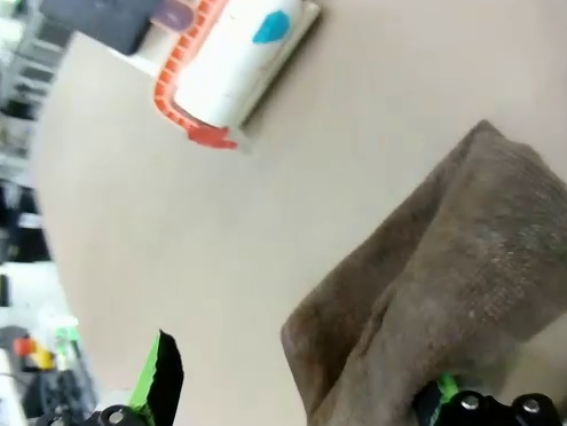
| depth at the spot at (375, 126) | 24.1 cm |
| the spot at (180, 165) distance from viewpoint | 35.4 cm |
| range the spot at (166, 115) to the spot at (375, 126) | 14.3 cm |
| viewer distance to the spot at (166, 115) | 28.2 cm |
| the spot at (522, 226) range from camera | 13.5 cm |
